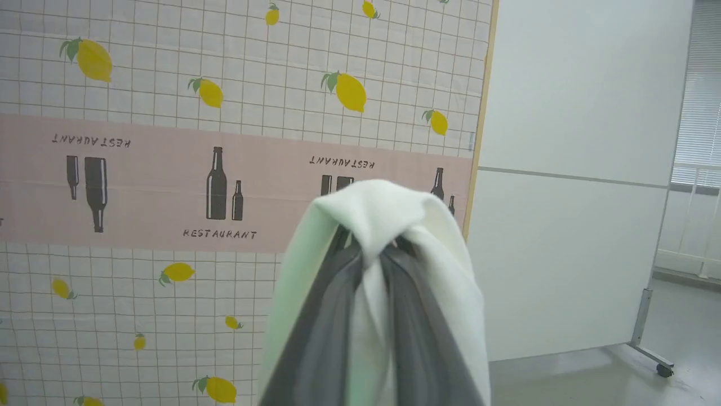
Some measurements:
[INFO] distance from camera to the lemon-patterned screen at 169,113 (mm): 658
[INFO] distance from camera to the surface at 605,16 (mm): 1143
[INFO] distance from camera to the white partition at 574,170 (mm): 1205
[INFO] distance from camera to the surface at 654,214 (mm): 1336
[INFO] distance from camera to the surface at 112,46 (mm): 616
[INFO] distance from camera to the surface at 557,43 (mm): 1112
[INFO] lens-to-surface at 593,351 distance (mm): 1394
